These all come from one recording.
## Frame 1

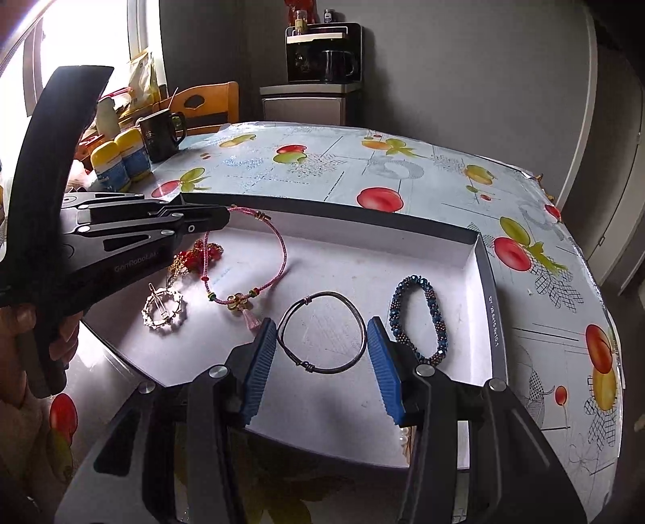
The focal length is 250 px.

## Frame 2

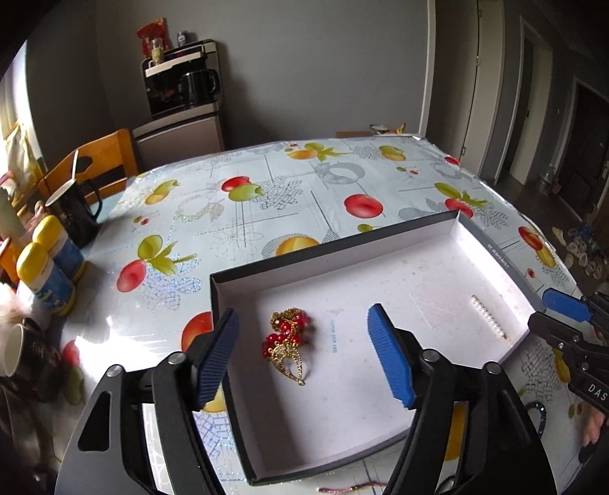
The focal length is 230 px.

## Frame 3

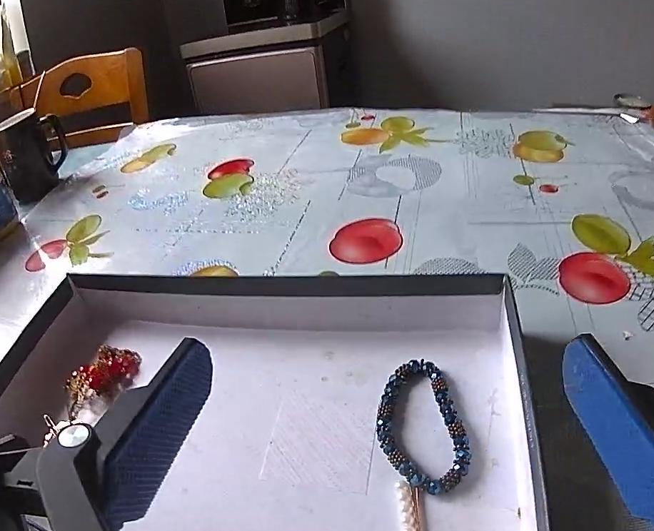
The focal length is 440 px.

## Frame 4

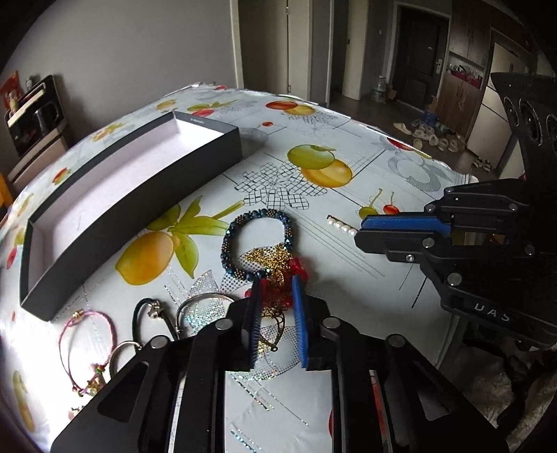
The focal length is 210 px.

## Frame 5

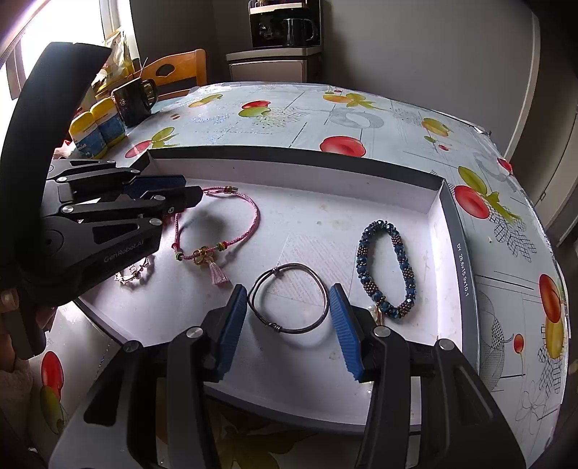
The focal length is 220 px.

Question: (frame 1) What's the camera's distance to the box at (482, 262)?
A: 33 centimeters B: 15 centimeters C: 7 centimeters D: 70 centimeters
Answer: B

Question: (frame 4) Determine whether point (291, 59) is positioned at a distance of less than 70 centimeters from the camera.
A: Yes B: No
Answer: B

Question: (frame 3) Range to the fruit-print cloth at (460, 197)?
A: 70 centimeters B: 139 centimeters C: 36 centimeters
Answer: C

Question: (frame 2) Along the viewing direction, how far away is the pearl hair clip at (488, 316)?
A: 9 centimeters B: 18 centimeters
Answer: B

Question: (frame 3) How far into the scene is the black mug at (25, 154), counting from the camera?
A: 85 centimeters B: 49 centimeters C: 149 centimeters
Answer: B

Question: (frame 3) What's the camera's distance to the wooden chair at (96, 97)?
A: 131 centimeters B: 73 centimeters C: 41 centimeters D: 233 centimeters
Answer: B

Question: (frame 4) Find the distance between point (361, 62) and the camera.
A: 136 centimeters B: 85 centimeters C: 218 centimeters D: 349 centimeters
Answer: C

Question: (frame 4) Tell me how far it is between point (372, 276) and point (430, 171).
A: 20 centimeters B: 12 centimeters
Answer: A

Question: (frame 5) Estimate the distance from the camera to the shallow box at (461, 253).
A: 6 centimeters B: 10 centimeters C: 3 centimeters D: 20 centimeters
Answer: B

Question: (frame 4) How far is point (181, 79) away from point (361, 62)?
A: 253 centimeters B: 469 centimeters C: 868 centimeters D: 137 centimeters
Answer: A

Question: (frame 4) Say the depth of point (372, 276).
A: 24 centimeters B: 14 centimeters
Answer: B

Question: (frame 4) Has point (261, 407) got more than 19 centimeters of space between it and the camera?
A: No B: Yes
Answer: A

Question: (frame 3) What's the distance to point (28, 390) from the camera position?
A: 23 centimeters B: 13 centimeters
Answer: A

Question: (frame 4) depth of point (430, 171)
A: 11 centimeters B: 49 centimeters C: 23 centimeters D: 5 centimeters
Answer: C

